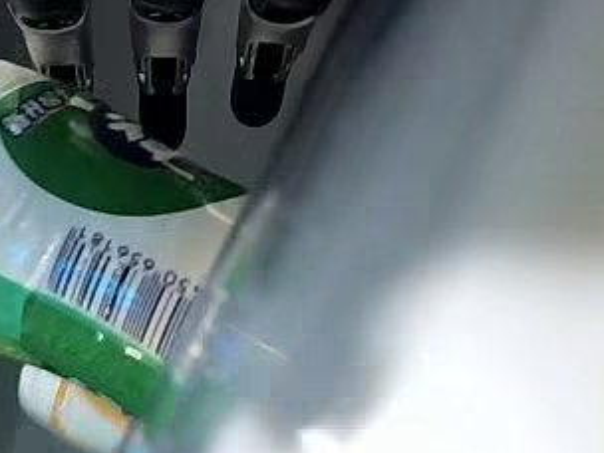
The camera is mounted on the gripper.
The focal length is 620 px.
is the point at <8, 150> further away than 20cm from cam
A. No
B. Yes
A.
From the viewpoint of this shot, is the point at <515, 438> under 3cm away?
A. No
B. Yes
A.
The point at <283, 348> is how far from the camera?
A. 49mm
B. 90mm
B.
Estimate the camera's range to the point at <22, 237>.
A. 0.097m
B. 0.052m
A.
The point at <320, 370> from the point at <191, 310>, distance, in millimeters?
20mm.
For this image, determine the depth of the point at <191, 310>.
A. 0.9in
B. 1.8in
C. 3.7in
C.
